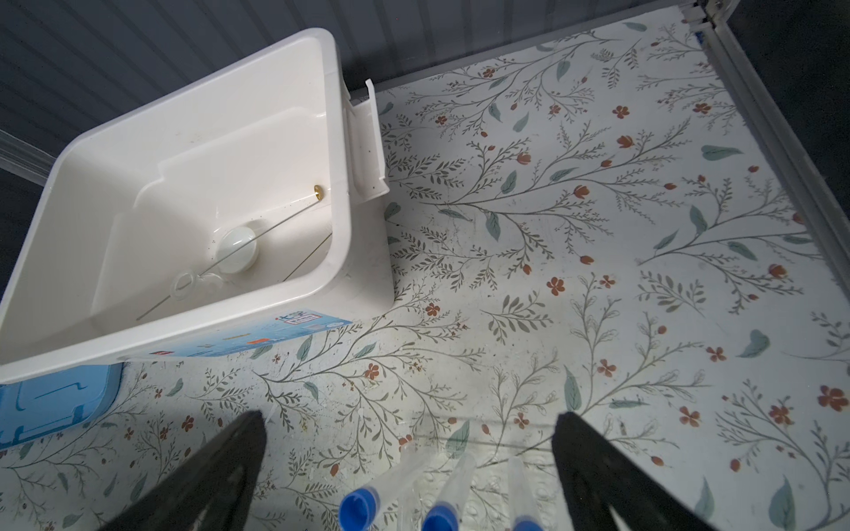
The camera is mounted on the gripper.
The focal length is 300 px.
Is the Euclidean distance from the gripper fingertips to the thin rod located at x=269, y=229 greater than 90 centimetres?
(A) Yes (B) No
B
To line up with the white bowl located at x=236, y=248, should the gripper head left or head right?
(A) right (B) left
B
